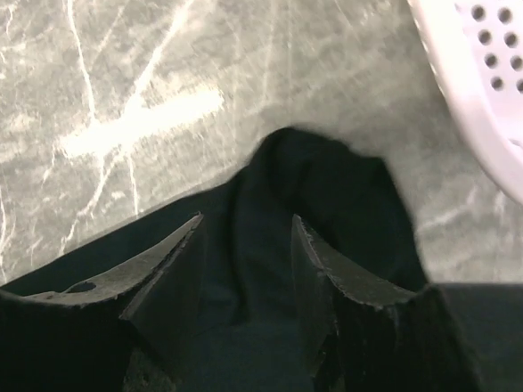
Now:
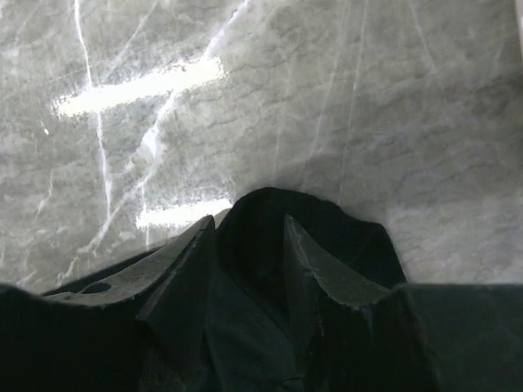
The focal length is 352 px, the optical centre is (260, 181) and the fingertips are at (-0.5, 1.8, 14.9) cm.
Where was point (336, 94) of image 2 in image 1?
[276, 53]
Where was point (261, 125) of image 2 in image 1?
[220, 85]
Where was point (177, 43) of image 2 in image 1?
[149, 25]
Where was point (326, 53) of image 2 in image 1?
[264, 21]
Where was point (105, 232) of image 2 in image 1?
[100, 193]
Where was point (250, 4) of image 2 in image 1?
out of view
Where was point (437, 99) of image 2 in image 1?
[356, 49]
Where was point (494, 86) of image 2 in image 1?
[398, 34]
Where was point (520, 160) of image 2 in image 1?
[431, 94]
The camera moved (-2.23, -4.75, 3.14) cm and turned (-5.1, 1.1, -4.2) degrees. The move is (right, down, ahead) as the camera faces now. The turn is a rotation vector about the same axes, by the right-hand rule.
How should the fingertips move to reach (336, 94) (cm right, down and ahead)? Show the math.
Same point in image 1: (276, 53)
Lens distortion: small
Corrected for the turn = (276, 53) rotated by (5.1, -1.1, 4.2) degrees = (281, 18)
Shift in y = 18 − 94 = -76 px
Pixels from centre = 18 − 181 = -163 px
Depth = (focal length × move down − pixels from centre × move ahead) ÷ shift = (352 × (-4.75) − (-163) × 3.14) ÷ (-76) = (-1672 − (-511.82)) ÷ (-76) = -1160.18 ÷ (-76) = 15.3 cm
Right of the camera = (x − centre x) × depth ÷ focal length = (336 − 260) × 15.3 ÷ 352 = 3.3 cm
Down from the camera = (y − centre y) × depth ÷ focal length = (94 − 181) × 15.3 ÷ 352 = -3.8 cm
Offset = (right, down, depth) − fingertips = (3.3, -3.8, 15.3) − (-0.5, 1.8, 14.9) = (3.8, -5.6, 0.4) cm
Between the fingers? no
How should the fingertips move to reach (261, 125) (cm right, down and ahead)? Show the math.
Same point in image 1: (220, 85)
Lens distortion: small
Corrected for the turn = (220, 85) rotated by (5.1, -1.1, 4.2) degrees = (220, 47)
Shift in y = 47 − 125 = -78 px
Pixels from centre = 47 − 181 = -134 px
Depth = (focal length × move down − pixels from centre × move ahead) ÷ shift = (352 × (-4.75) − (-134) × 3.14) ÷ (-78) = (-1672 − (-420.76)) ÷ (-78) = -1251.24 ÷ (-78) = 16.0 cm
Right of the camera = (x − centre x) × depth ÷ focal length = (261 − 260) × 16.0 ÷ 352 = 0.0 cm
Down from the camera = (y − centre y) × depth ÷ focal length = (125 − 181) × 16.0 ÷ 352 = -2.5 cm
Offset = (right, down, depth) − fingertips = (0.0, -2.5, 16.0) − (-0.5, 1.8, 14.9) = (0.5, -4.3, 1.1) cm
Between the fingers? no
